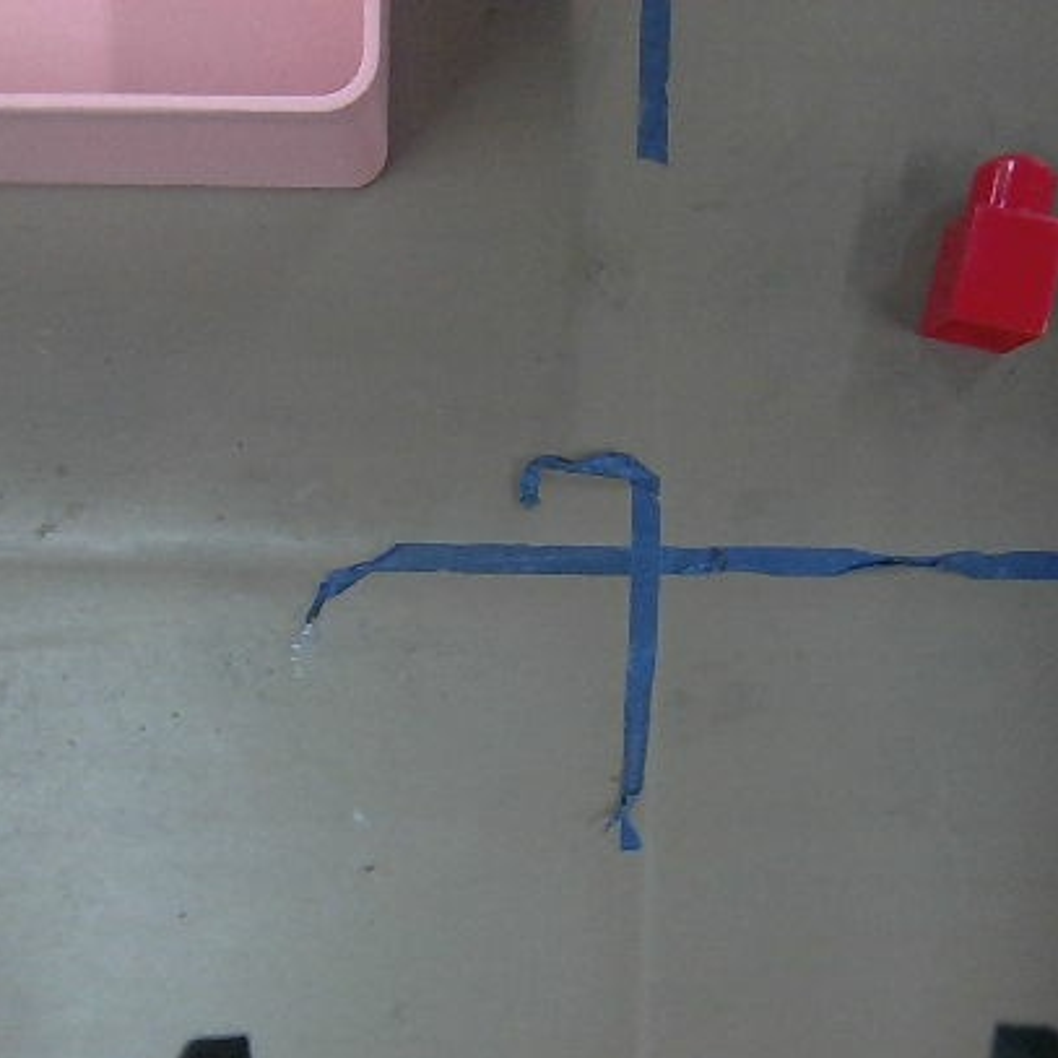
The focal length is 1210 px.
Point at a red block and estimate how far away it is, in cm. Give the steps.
Position in the image: (1007, 245)
Edges: (980, 346), (1027, 157)
Apparent span = sqrt((1027 - 980)^2 + (346 - 157)^2) = 195 px
Real span ≈ 6.0 cm
Depth = focal length * real span / apparent span = 1210 * 6.0 / 195 = 37.2 cm
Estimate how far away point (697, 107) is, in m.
0.409
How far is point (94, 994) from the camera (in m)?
0.431
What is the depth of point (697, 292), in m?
0.414
